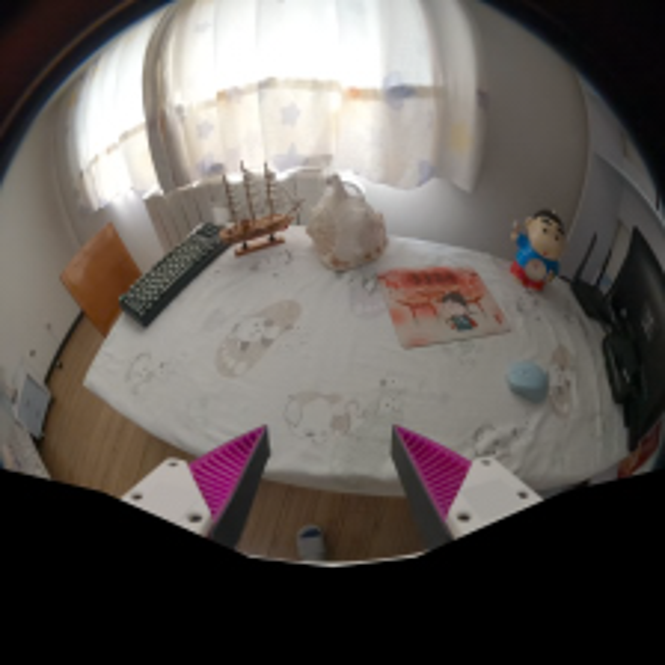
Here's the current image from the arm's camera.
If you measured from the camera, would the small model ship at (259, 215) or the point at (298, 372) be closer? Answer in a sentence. Of the small model ship at (259, 215) and the point at (298, 372), the one in front from the camera's view is the point at (298, 372).
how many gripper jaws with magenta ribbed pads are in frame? There are two.
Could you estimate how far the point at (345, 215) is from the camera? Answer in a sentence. The point at (345, 215) lies at roughly 49.5 cm from the camera.
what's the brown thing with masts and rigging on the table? It's a model sailing ship on a stand.
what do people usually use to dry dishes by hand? A dish towel.
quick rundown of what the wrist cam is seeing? The gripper is facing a table covered with a pale, cartoon-patterned cloth, in front of a bright curtained window. Various items are spread over it, including decorations, a printed red-and-cream sheet and some dark electronics on the right. The floor below looks like wood.
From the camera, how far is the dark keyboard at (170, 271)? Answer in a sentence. The range from the camera to the dark keyboard at (170, 271) is 51.4 cm.
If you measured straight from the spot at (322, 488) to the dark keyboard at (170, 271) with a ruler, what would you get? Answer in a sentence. Measured in 3D, the distance from the spot at (322, 488) to the dark keyboard at (170, 271) is 55.1 cm.
